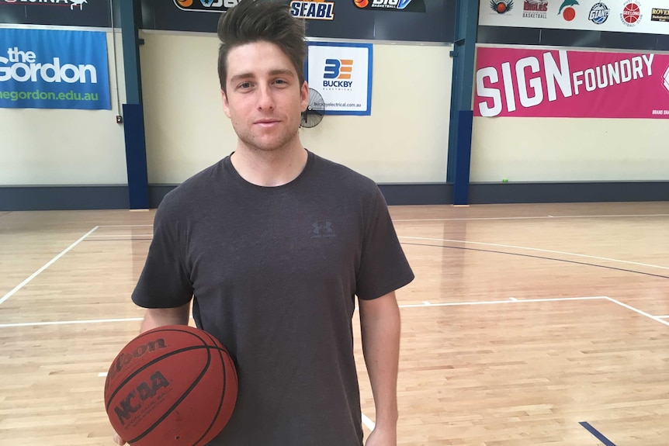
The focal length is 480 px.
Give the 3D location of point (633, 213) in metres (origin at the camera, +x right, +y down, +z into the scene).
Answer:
(4.98, -0.15, 8.06)

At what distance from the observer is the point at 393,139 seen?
8.61 m

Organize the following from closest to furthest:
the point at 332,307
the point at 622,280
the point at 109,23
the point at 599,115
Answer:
the point at 332,307 → the point at 622,280 → the point at 109,23 → the point at 599,115

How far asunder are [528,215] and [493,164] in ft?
4.82

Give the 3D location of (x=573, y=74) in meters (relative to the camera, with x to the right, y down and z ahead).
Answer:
(4.39, -2.73, 8.88)

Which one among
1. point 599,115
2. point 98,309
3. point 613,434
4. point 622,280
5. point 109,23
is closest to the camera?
point 613,434

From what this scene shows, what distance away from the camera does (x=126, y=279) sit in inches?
171

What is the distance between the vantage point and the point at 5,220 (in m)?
6.83

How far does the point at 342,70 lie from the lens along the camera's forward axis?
26.9 feet

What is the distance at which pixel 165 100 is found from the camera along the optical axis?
792 centimetres

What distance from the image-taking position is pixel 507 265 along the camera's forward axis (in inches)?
196

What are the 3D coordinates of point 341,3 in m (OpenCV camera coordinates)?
(0.12, -3.68, 8.12)

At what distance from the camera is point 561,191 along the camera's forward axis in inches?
357

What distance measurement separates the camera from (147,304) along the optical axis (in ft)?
3.60

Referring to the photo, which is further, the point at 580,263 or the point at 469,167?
the point at 469,167

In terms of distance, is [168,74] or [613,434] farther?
[168,74]

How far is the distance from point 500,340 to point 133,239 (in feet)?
14.6

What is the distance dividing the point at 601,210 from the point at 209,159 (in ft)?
22.2

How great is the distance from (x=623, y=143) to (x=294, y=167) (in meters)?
10.1

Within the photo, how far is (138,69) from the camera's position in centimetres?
759

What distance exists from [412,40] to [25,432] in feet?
26.0

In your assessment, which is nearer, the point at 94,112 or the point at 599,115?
the point at 94,112

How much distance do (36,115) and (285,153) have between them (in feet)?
26.5
